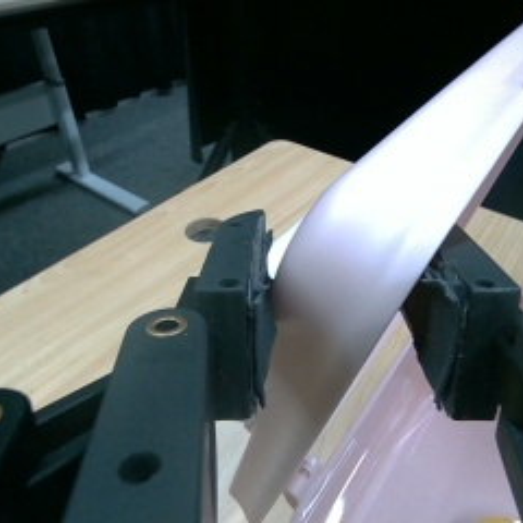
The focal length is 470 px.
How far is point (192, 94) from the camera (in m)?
1.401
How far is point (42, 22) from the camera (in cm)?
112.1
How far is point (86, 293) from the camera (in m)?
0.475
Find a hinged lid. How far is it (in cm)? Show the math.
Position in the image: (428, 186)
Edges: (318, 201), (421, 271)
Size in the image = sqrt((421 - 318)**2 + (271 - 201)**2) = 125 px
Physical size ~ 2.4 cm
Distance = focal length * physical size / size in the image = 470 * 2.4 / 125 = 9.0 cm
